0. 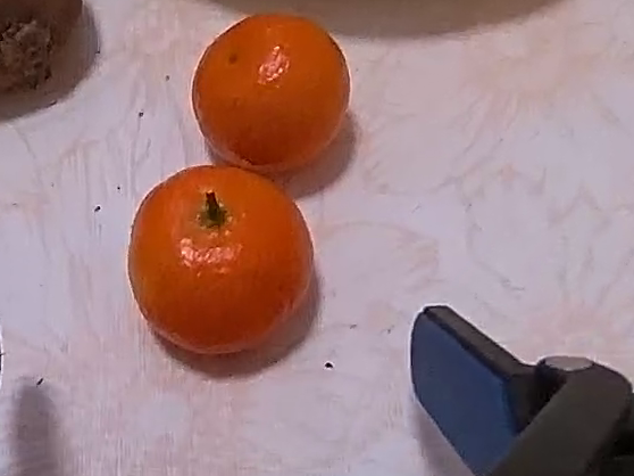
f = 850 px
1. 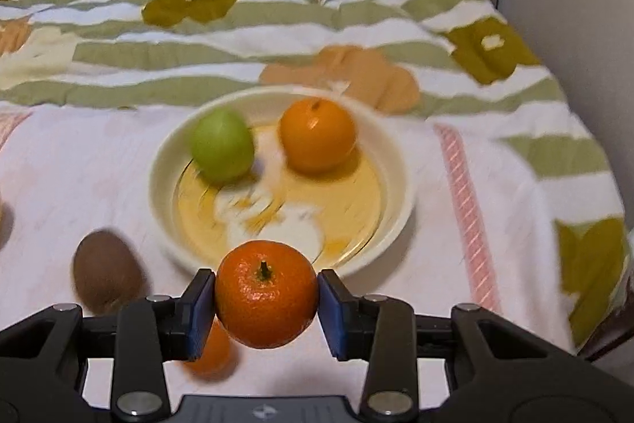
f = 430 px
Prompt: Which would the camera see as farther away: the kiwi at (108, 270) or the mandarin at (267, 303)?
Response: the kiwi

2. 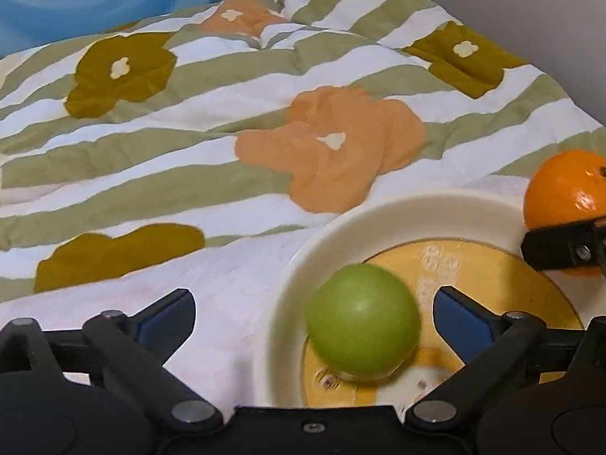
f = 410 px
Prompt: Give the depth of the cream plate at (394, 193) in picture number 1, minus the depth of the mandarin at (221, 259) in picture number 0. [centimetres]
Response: 14cm

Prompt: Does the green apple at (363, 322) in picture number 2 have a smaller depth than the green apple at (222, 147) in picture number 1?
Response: yes

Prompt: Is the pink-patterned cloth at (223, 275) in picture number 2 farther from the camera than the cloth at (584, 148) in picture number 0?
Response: yes

